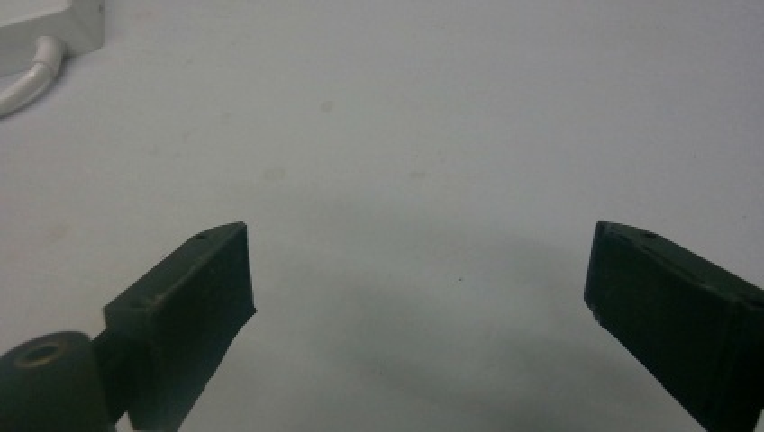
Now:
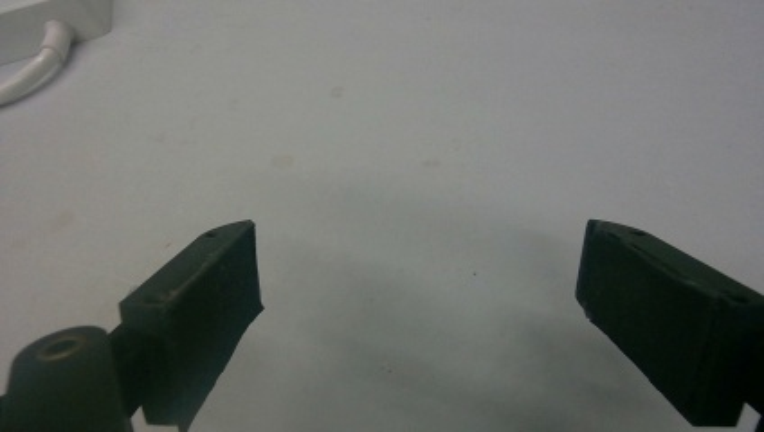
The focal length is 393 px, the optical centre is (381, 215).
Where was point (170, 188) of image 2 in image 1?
[164, 200]
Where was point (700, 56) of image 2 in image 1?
[665, 73]
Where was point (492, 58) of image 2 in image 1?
[474, 74]
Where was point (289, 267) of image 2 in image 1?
[282, 275]
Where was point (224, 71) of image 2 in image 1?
[216, 85]
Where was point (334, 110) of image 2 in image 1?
[323, 124]
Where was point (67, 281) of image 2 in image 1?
[62, 292]
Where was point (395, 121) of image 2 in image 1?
[382, 134]
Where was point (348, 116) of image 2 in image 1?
[337, 129]
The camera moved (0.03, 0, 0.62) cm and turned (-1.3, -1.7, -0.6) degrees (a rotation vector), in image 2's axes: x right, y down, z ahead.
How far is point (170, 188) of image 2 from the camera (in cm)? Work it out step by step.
In image 1: (164, 200)
Lens distortion: small
With the camera's turn undone = (164, 200) rotated by (1.3, 1.7, 0.6) degrees = (179, 189)
Shift in x = 179 − 170 = 9 px, too small to triangulate
Depth ≈ 15.4 cm
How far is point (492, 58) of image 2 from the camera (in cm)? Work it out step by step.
In image 1: (474, 74)
Lens distortion: small
With the camera's turn undone = (474, 74) rotated by (1.3, 1.7, 0.6) degrees = (489, 64)
Shift in y = 64 − 58 = 6 px, too small to triangulate
Depth ≈ 17.5 cm
